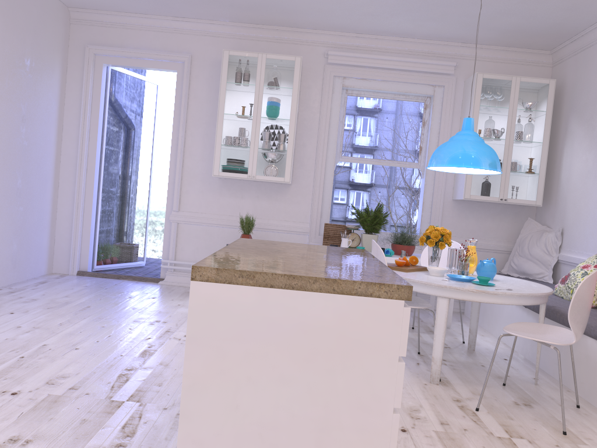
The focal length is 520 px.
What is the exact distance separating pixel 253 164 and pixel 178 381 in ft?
9.56

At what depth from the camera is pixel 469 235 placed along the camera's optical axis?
5775 mm

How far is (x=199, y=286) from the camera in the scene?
152 cm

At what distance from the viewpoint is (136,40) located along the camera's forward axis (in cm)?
572

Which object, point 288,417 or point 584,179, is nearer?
point 288,417

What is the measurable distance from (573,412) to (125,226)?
5.24 meters

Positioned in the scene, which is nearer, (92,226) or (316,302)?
(316,302)

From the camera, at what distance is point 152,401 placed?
8.45ft

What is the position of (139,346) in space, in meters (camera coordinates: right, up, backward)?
(-1.06, -0.81, -3.45)

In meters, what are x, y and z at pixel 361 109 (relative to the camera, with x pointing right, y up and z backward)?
(0.72, 1.29, -5.87)

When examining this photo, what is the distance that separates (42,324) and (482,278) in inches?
122

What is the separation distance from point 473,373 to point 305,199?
283 cm

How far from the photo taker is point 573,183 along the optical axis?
197 inches

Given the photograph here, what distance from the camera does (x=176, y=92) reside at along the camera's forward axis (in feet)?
19.0

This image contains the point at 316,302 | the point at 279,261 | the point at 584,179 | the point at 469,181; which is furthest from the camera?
the point at 469,181

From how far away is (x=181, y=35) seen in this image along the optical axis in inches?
225

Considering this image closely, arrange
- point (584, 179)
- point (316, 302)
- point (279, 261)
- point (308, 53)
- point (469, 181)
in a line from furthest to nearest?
point (308, 53) > point (469, 181) > point (584, 179) > point (279, 261) > point (316, 302)

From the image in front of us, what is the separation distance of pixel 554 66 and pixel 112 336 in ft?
17.1

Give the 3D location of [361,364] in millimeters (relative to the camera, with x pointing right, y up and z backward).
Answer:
(187, -416, -1529)

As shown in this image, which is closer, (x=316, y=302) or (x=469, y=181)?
(x=316, y=302)

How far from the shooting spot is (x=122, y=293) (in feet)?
16.7

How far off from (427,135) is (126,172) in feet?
12.0

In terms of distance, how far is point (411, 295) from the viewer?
4.98ft
